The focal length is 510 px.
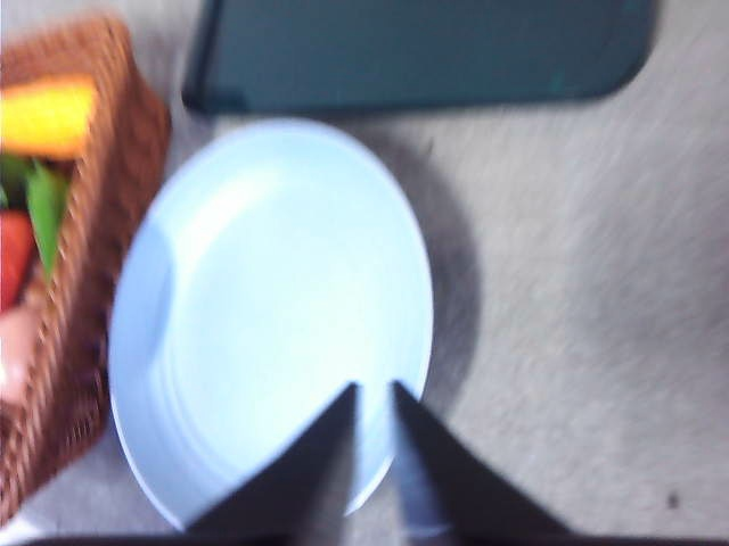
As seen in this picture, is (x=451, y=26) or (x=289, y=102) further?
(x=289, y=102)

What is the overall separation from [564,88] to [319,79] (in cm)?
13.0

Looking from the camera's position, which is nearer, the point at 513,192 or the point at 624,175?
the point at 624,175

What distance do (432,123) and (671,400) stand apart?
5.86 inches

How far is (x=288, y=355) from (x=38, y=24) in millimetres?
448

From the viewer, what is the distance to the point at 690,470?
0.541ft

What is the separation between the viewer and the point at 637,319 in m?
0.181

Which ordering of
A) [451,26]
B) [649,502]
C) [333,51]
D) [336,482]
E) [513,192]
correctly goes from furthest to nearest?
[333,51], [451,26], [513,192], [649,502], [336,482]

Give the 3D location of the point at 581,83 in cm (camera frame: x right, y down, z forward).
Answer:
(8.0, -7.2, 19.9)

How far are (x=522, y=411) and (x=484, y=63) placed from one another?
0.147 m

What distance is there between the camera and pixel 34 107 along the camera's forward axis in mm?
327

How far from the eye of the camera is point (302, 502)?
72mm

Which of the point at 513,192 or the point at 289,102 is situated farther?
the point at 289,102

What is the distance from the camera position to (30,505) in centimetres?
34.9

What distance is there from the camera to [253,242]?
285 millimetres

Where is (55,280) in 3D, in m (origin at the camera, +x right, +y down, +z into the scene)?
(-0.163, 0.004, 0.265)

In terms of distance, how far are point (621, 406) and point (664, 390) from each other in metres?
0.015

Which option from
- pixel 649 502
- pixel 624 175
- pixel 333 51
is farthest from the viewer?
pixel 333 51

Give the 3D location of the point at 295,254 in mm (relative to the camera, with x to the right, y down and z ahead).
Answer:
(-41, -9, 267)

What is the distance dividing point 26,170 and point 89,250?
0.135 metres

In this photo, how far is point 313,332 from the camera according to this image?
0.251 meters

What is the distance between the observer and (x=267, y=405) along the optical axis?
25.8cm

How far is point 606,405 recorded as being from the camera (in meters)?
0.181
